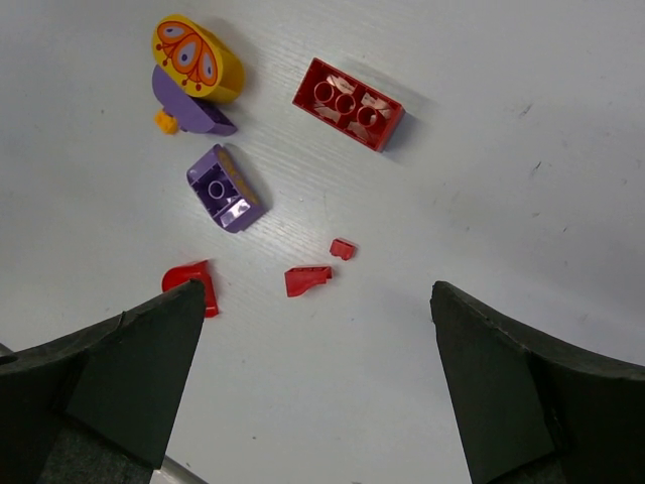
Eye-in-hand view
<question>I need the distance from the fingertips to the purple brick @ (234, 206).</question>
<answer>164 mm</answer>
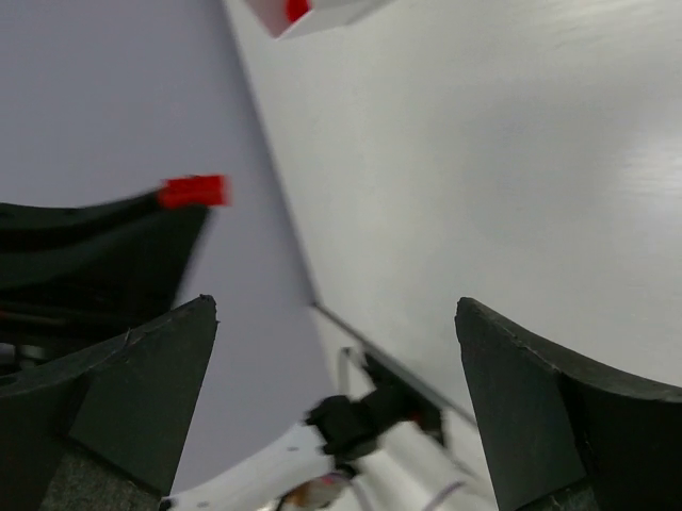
<question>I need the distance from the fingertips to the small red plastic lego brick @ (207, 191).</question>
<answer>104 mm</answer>
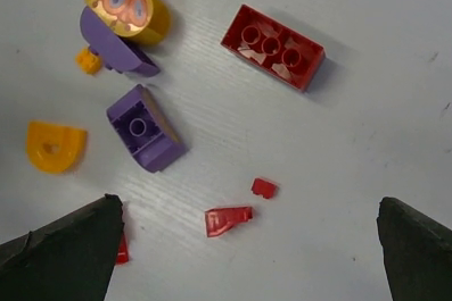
<question>I need the distance from the fingertips to the purple brick @ (122, 57).</question>
<answer>215 mm</answer>
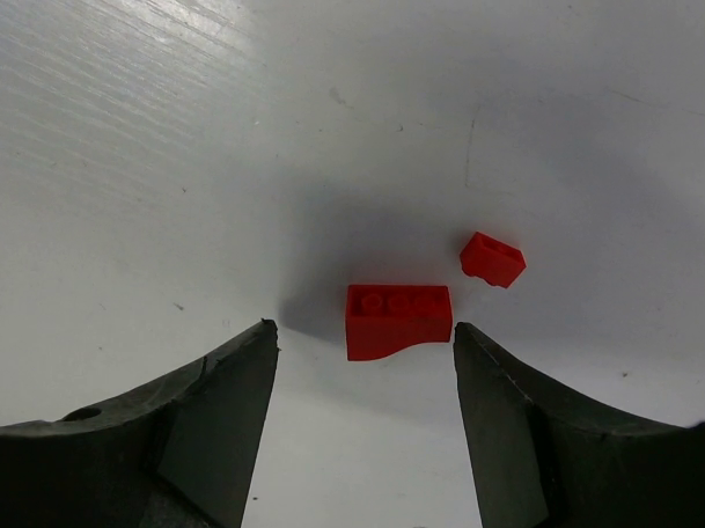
<question>I need the distance from the fingertips to the small red plastic lego brick @ (389, 319).</question>
<answer>16 mm</answer>
